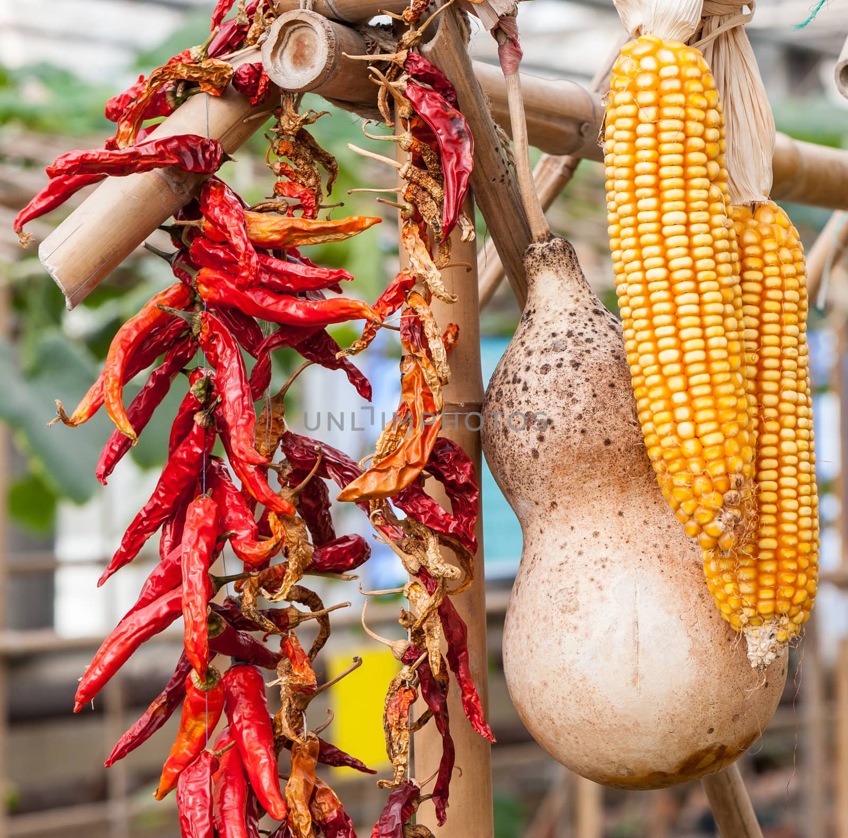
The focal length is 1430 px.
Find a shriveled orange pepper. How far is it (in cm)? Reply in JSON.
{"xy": [294, 230], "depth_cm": 50.0}
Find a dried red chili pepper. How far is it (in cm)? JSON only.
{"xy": [197, 578], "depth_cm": 49.3}
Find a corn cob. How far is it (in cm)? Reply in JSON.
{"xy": [681, 285], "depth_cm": 48.6}
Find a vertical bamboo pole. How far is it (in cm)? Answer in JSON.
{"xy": [467, 601], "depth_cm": 56.3}
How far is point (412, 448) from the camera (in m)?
0.493
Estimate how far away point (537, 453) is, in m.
0.515
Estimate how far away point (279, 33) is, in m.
0.500
